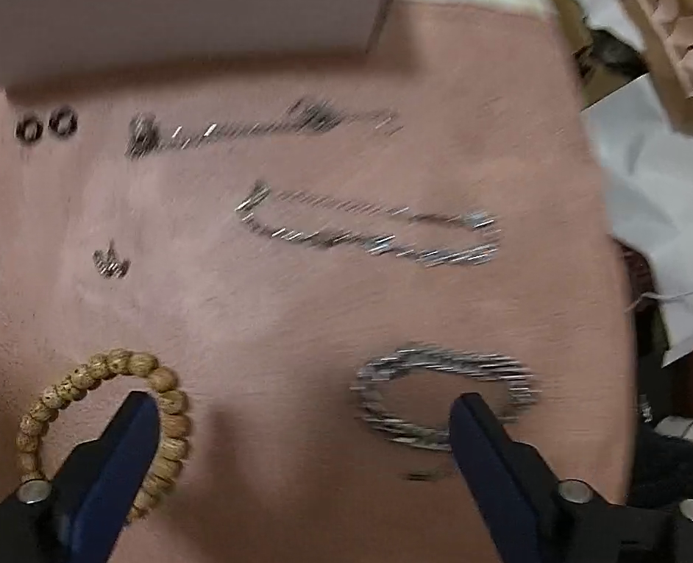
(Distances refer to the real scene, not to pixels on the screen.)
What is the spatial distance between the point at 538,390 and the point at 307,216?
0.121m

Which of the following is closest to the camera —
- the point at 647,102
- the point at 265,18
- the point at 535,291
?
the point at 265,18

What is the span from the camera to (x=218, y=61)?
0.578 ft

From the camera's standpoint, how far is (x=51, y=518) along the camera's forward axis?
6.0 cm

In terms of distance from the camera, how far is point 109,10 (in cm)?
13.1

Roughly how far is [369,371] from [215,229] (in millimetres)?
80

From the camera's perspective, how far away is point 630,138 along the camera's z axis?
53.5 cm

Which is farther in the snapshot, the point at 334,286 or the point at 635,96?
the point at 635,96

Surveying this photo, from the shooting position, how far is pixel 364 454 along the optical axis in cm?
16.6

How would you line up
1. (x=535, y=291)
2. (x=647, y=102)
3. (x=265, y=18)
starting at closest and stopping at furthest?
(x=265, y=18), (x=535, y=291), (x=647, y=102)

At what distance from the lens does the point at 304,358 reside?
167mm

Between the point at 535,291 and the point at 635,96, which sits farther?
the point at 635,96

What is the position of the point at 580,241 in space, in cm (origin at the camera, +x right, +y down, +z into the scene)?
(10.8, -1.8, 18.9)

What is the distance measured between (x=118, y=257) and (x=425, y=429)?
13.8 centimetres

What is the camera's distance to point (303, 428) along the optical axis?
164mm

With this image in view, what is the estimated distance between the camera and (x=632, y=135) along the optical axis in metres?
0.532

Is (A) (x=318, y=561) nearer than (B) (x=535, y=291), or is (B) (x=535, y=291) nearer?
(A) (x=318, y=561)

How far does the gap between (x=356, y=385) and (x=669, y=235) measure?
53.5cm

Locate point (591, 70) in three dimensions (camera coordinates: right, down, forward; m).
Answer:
(0.346, -0.287, 0.511)

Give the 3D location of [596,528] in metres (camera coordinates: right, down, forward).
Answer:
(0.045, 0.043, 0.062)

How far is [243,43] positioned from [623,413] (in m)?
0.242

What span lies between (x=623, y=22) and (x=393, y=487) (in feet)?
2.325

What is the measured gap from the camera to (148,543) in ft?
0.490
